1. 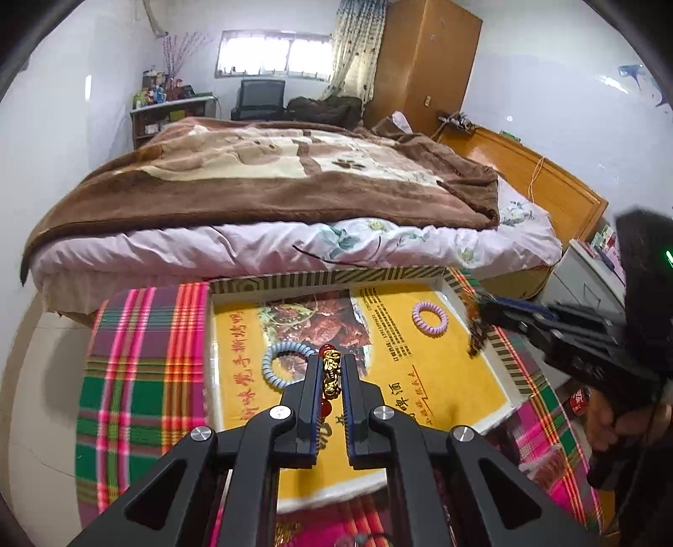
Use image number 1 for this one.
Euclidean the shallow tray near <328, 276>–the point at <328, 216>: 30.7 centimeters
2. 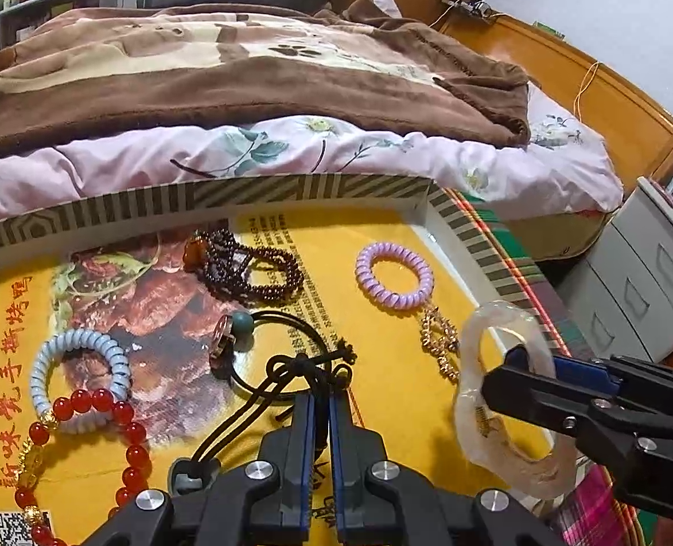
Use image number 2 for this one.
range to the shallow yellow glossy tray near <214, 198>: 20.6 centimeters
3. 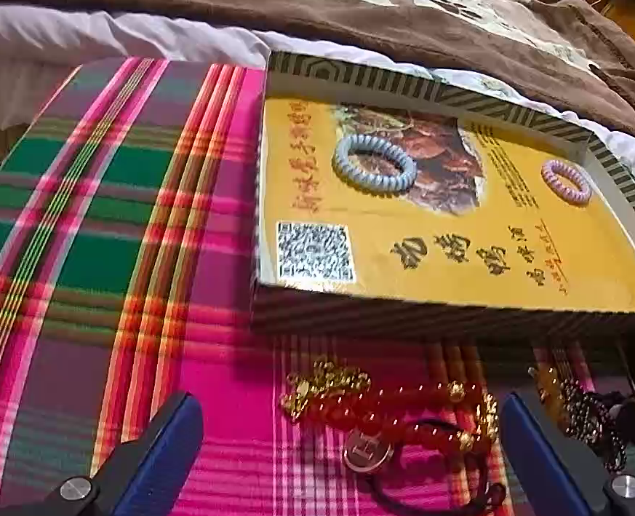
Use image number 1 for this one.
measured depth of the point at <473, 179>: 100.7 centimeters
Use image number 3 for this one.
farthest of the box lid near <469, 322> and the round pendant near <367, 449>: the box lid
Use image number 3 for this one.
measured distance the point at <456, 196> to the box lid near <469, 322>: 12.1 centimeters
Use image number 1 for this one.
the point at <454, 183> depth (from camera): 103.4 centimeters
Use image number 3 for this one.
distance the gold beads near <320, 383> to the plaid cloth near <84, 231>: 14.3 centimeters
